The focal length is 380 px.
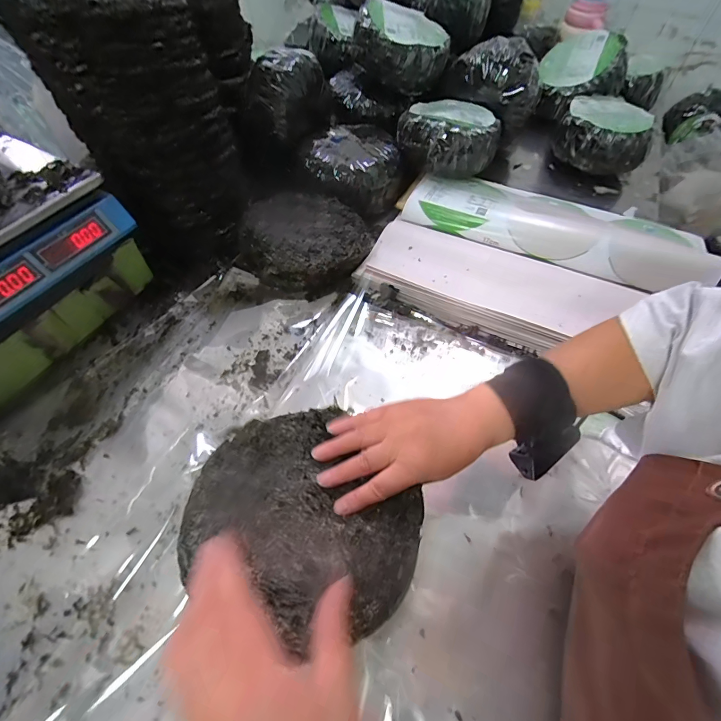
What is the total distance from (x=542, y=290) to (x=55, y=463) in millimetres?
716

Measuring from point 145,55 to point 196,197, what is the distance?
0.166 meters

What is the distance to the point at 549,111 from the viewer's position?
2.996 ft

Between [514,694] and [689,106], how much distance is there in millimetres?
1616

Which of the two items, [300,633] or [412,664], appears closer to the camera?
[300,633]

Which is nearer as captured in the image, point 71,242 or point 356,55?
point 71,242

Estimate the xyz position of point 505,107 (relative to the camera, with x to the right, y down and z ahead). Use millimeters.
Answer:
(298, -515, 775)

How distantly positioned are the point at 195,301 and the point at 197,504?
389 mm

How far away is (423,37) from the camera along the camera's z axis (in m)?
0.721

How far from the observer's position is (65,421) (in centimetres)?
49.3

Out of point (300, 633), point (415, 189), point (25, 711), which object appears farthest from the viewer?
point (415, 189)

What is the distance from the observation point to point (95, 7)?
1.372ft

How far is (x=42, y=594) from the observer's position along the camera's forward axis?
0.375 m

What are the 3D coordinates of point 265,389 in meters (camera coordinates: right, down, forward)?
(-0.130, 0.041, 0.520)

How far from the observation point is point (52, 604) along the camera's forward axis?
371 mm

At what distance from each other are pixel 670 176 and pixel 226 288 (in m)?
1.242

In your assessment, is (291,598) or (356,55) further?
(356,55)

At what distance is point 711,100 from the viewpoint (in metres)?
1.118

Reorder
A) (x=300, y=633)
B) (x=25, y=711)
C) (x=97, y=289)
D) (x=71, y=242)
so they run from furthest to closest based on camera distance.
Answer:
(x=97, y=289)
(x=71, y=242)
(x=25, y=711)
(x=300, y=633)

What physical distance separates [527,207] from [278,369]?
542mm

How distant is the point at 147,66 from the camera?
0.469 meters

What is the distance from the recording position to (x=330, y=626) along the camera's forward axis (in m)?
0.204

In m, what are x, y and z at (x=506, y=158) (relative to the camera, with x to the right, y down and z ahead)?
(0.370, -0.506, 0.951)
